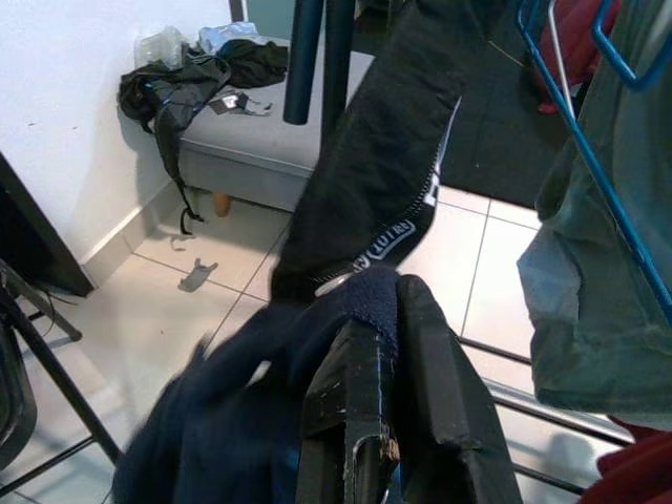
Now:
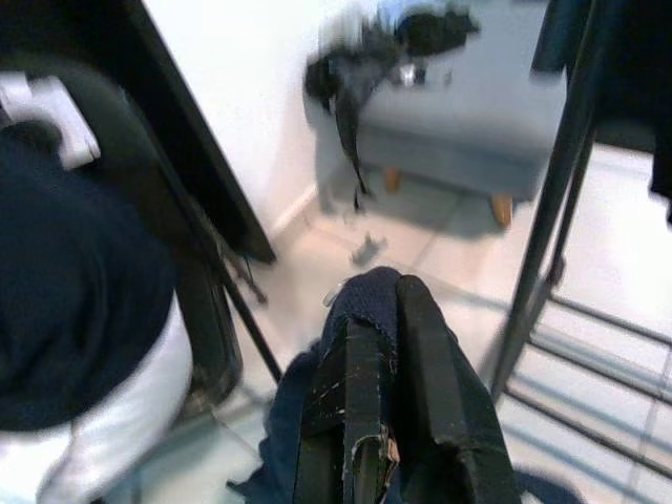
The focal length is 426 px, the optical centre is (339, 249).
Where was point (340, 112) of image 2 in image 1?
[160, 134]
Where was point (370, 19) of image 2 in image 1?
[190, 46]
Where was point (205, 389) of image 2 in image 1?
out of view
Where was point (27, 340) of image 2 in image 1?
out of view
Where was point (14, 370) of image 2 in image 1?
out of view
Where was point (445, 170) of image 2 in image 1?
[270, 195]
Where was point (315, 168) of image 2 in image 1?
[137, 191]
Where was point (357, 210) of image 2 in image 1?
[185, 235]
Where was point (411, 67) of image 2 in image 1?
[232, 96]
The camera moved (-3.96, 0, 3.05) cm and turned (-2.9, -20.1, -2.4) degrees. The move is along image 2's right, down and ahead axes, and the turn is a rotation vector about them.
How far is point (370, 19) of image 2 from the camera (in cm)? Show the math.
Match in image 1: (190, 46)
Lens distortion: small
Without the rotation = (190, 46) rotated by (2.9, 20.1, 2.4) degrees = (352, 28)
Parallax in x = 352 - 370 = -18 px
Pixels from centre = 352 - 339 = 13 px
Depth = (focal length · move right - pixels from centre · move ahead) / parallax = (426 · (-3.96) - 13 · 3.05) / (-18) = (-1686.96 - 39.65) / (-18) = -1726.61 / (-18) = 95.9 cm
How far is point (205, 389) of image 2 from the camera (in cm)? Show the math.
Match in image 1: out of view, so can't triangulate
Depth ≈ 56.6 cm
